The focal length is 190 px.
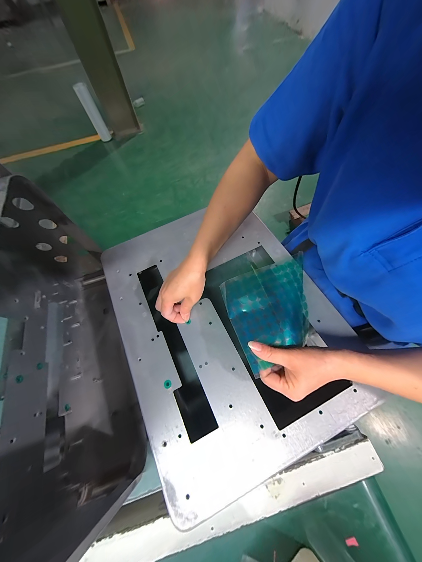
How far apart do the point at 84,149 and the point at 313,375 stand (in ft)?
8.85

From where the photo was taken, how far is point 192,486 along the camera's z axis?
241 mm

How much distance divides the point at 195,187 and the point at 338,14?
1641 millimetres

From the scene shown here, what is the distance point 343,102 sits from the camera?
18.6 centimetres

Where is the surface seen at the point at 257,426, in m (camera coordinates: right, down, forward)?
(0.063, 0.200, 0.261)

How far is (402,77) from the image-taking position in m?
0.15

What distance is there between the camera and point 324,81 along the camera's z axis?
0.19m

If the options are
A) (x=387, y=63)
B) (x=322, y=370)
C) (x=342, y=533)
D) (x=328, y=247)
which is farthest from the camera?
(x=342, y=533)

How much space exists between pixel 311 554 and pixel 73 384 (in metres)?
0.50

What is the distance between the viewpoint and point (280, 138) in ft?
0.82

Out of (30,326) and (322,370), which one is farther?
(30,326)

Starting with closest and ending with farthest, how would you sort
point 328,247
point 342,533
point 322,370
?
point 322,370 → point 328,247 → point 342,533

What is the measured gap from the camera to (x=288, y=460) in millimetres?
245

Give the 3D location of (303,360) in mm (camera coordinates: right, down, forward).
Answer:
(111, 95, 228)

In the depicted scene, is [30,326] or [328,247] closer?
[328,247]

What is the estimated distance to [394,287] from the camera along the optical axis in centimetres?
19.2

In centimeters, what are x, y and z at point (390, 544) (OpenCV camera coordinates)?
(28.0, 41.1, 29.6)

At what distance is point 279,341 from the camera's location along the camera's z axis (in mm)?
261

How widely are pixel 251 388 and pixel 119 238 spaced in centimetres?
165.9

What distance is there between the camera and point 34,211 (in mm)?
332

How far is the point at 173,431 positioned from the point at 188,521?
0.09m

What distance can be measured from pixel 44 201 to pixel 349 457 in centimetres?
66.7

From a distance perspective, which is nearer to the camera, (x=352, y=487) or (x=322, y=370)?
(x=322, y=370)
